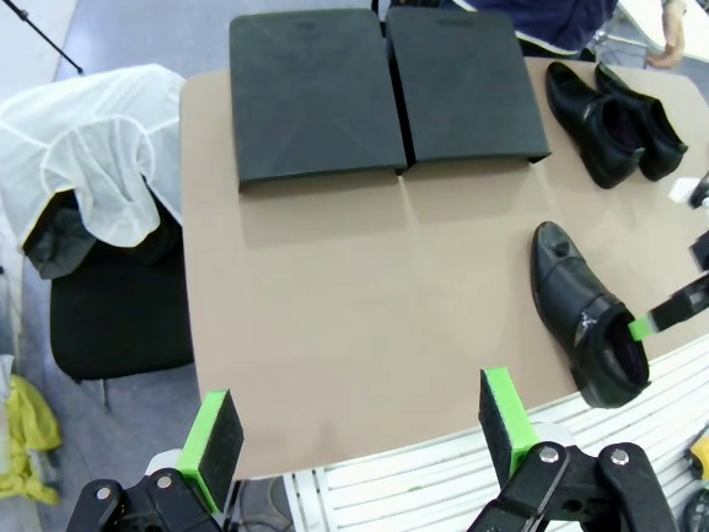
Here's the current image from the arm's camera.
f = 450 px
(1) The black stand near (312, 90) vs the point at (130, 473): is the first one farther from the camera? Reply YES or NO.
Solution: NO.
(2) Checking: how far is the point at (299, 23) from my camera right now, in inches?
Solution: Approx. 21.9 in.
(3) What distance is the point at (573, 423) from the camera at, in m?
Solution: Approx. 0.663 m.
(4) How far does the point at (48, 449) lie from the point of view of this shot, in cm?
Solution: Approx. 111.5 cm.
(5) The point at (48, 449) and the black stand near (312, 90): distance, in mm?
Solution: Approx. 1364 mm.
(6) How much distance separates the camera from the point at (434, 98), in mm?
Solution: Approx. 577 mm.
